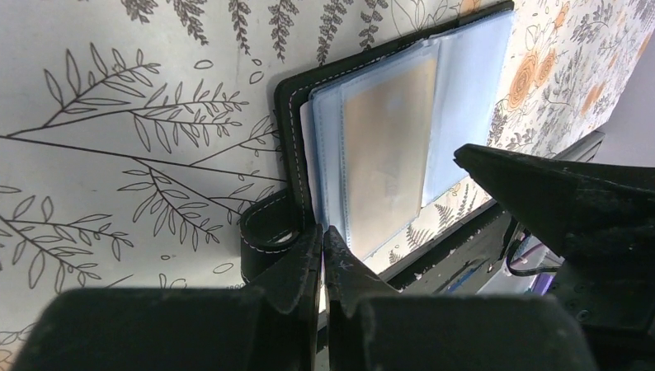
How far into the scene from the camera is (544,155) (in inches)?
15.80

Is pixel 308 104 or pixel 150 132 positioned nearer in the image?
pixel 150 132

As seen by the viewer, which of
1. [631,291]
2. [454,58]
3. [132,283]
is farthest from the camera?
[454,58]

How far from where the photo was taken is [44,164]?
77 millimetres

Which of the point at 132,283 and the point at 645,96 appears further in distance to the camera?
the point at 645,96

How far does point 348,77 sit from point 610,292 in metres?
0.138

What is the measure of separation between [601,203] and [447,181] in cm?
8.6

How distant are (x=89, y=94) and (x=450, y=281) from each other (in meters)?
0.336

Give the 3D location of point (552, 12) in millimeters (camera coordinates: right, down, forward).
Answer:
(153, -118, 240)

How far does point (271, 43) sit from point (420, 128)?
91 millimetres

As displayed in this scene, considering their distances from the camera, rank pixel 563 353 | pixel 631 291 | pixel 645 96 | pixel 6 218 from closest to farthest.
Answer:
pixel 563 353 → pixel 6 218 → pixel 631 291 → pixel 645 96

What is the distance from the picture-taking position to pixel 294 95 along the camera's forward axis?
0.111 meters

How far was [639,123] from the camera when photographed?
611mm

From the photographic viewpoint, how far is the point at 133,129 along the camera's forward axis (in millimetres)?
87

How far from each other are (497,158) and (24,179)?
0.170m

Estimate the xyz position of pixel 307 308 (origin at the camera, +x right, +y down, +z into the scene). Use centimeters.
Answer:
(-0.5, 2.9, 8.4)

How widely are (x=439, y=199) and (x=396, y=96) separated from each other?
0.115 metres

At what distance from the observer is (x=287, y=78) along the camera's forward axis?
11.2 cm

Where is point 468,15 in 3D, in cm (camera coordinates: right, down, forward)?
(6.7, -8.1, 16.8)

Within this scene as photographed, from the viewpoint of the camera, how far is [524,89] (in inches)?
10.42

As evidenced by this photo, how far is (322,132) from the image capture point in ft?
0.407

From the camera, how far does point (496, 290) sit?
0.531 meters

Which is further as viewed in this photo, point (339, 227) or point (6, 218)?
point (339, 227)
